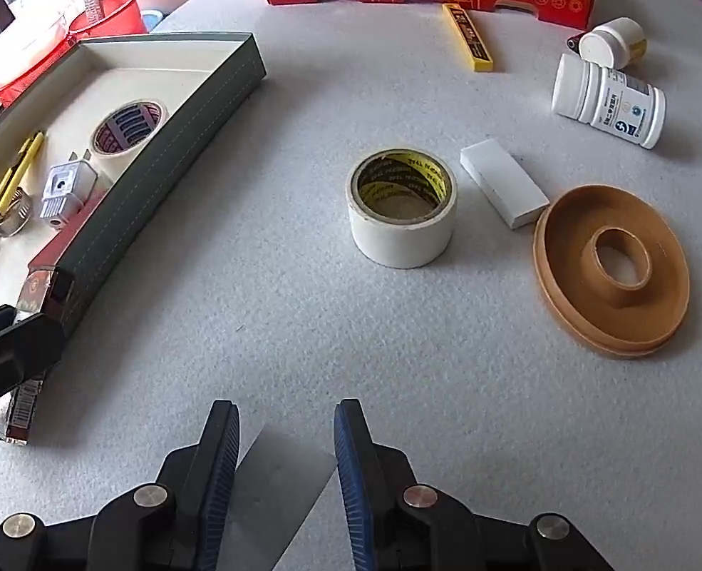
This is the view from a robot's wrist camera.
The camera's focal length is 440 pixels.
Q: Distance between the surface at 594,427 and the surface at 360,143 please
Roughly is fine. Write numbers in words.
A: eighteen centimetres
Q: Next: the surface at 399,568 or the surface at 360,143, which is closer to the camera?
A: the surface at 399,568
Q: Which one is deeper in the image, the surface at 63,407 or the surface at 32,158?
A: the surface at 32,158
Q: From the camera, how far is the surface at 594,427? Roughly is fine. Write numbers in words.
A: fifteen centimetres
